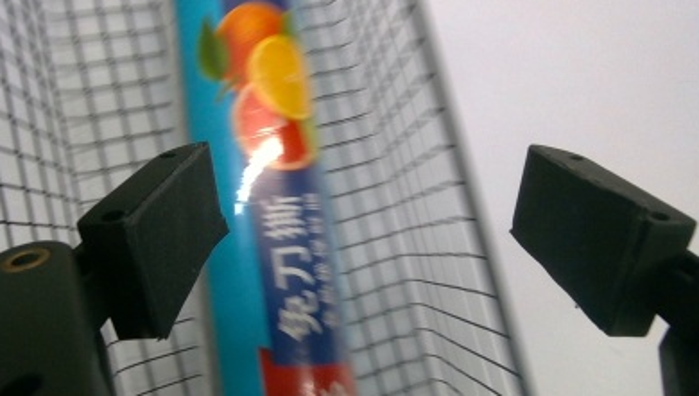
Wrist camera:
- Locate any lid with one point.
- I can't see the lid here.
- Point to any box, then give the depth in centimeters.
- (x=278, y=210), 13.7cm
